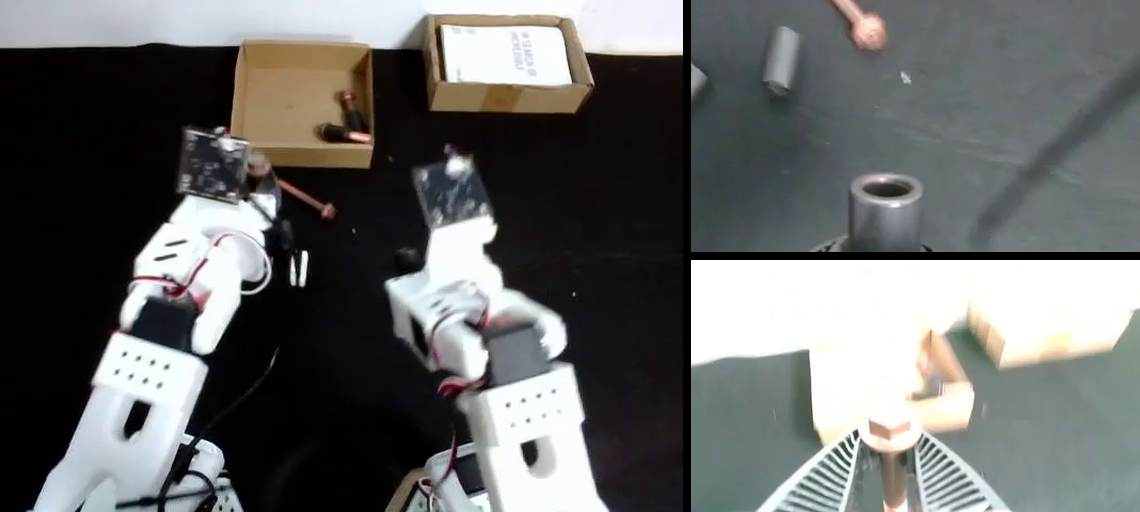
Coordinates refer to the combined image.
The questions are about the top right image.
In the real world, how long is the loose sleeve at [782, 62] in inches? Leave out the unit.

1.6

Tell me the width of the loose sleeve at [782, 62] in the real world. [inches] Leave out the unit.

0.7

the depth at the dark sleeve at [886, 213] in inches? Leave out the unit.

4.3

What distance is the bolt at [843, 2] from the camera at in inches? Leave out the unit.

10.6

